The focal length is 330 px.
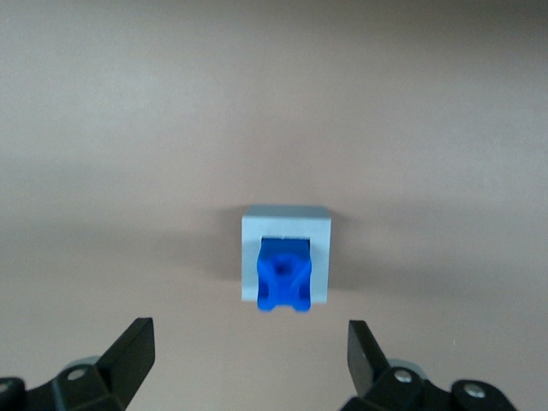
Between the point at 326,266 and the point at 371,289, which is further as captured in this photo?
the point at 371,289

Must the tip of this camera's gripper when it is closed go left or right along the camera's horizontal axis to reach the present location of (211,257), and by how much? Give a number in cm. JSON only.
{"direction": "left", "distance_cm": 7.7}

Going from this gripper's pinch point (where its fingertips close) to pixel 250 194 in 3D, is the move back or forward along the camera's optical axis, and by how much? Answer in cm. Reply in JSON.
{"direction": "forward", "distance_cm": 25.6}

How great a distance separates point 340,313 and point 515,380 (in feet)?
0.842

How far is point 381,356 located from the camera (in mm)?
111

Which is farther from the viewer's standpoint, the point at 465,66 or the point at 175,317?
the point at 175,317

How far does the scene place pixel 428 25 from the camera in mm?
372

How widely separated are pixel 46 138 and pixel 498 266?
1.944ft

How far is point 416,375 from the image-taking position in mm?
97

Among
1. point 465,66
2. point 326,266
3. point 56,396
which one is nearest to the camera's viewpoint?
point 56,396

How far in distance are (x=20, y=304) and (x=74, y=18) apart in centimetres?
37.7

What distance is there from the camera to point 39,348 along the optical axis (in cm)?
45.7

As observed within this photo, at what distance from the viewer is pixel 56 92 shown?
39.7 cm

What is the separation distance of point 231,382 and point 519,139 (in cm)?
48.5

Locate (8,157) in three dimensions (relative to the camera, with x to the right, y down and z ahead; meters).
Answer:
(-0.340, -0.062, 0.412)

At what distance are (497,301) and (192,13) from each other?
52.1 cm

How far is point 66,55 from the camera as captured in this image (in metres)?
0.389

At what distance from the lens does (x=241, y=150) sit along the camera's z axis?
15.83 inches

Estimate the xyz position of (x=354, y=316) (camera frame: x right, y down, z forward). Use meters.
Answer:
(0.102, 0.146, 0.435)

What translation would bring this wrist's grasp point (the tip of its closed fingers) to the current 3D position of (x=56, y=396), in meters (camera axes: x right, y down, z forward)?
(-0.049, -0.003, -0.069)

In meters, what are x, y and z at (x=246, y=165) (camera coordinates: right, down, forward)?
(-0.039, -0.049, 0.405)

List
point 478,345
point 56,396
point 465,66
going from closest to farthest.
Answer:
point 56,396
point 465,66
point 478,345

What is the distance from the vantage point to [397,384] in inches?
3.67

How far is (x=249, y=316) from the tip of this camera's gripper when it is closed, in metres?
0.301

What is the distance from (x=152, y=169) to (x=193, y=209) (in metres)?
0.071

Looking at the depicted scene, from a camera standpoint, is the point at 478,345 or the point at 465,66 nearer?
the point at 465,66

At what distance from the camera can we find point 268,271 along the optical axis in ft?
0.937
